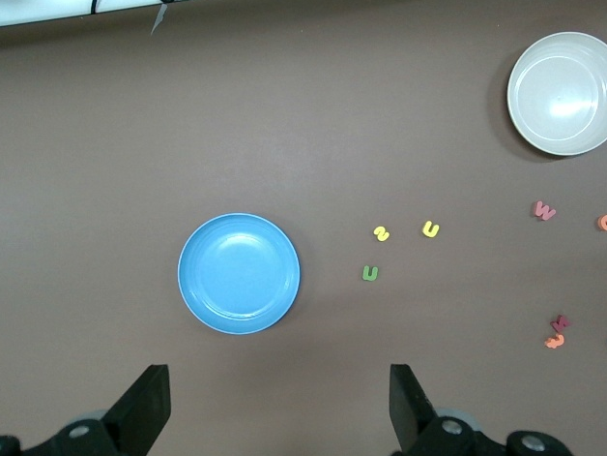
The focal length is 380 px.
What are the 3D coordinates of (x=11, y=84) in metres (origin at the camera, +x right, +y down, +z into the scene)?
(-0.482, -0.236, 0.616)

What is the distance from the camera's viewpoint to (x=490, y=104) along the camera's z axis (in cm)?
62.6

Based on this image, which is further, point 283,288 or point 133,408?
point 283,288

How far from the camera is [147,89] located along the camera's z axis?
2.030 ft

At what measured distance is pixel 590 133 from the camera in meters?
0.622

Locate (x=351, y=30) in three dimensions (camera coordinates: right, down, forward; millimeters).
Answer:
(79, -326, 619)

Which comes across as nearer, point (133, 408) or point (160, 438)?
point (133, 408)

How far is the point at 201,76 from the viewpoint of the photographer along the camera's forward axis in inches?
24.36

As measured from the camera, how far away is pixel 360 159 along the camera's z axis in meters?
0.626

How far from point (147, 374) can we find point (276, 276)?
1.601ft

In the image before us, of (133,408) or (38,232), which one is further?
(38,232)

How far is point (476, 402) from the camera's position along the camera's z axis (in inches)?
25.36

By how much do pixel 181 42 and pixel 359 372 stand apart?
2.064ft

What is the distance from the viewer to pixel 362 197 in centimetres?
62.9

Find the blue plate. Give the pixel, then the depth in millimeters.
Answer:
(239, 273), 625 millimeters

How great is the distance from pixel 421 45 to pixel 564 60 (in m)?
0.240

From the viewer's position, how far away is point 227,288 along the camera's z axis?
625mm

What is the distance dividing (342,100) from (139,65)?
34.1cm
